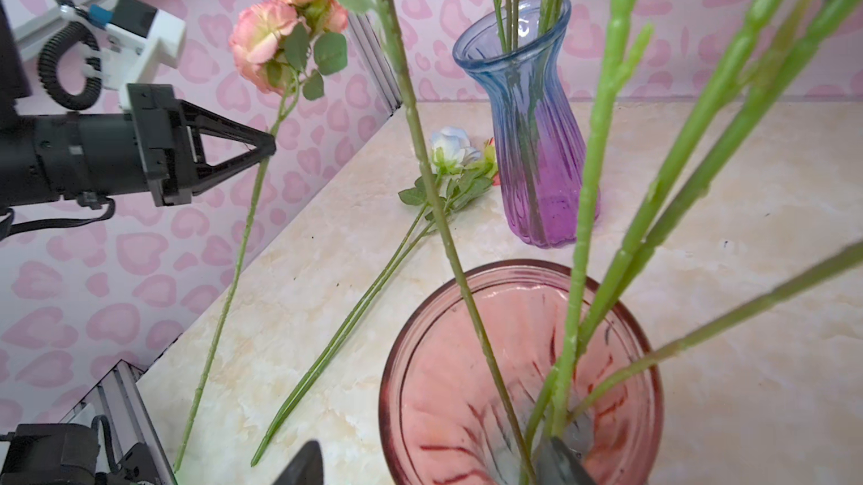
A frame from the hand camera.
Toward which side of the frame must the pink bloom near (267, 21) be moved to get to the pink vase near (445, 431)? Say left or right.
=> right
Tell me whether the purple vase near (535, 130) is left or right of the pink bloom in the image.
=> right
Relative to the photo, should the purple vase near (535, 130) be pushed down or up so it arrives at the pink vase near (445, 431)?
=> down
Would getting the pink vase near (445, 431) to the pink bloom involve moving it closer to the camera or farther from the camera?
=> farther
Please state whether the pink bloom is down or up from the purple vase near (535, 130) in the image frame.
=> up
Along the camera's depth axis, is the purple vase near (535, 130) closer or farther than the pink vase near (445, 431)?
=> farther
